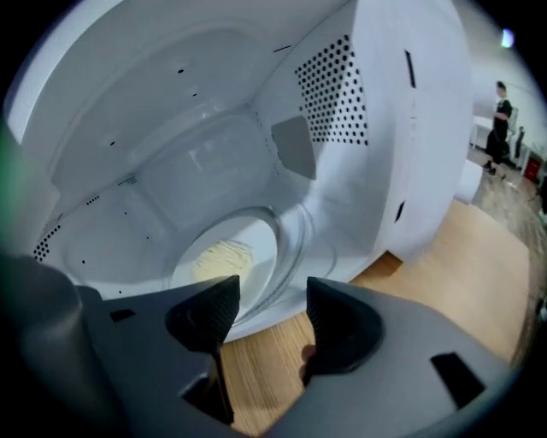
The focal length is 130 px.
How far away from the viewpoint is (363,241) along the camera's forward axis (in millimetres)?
116

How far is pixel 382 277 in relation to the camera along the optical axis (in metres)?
0.12

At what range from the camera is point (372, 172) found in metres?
0.08

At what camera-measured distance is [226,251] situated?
0.530 feet

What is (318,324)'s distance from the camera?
7.0cm

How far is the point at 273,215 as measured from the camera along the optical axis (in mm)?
199

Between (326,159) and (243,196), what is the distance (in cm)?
16.9

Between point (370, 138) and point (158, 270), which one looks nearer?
point (370, 138)

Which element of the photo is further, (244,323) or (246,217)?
(246,217)

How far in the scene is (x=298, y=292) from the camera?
0.11 m

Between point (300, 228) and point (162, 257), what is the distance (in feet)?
0.76

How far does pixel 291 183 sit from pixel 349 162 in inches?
4.52

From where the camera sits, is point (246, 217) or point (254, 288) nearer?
point (254, 288)

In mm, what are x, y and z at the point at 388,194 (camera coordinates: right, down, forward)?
(89, -18, 80)

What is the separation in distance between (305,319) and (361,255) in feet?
0.31

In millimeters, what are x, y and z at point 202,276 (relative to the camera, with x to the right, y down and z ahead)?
(-92, 77, 147)

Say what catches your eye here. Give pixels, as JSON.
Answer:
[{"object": "glass turntable", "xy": [298, 244]}]

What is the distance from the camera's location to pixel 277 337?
0.11 m
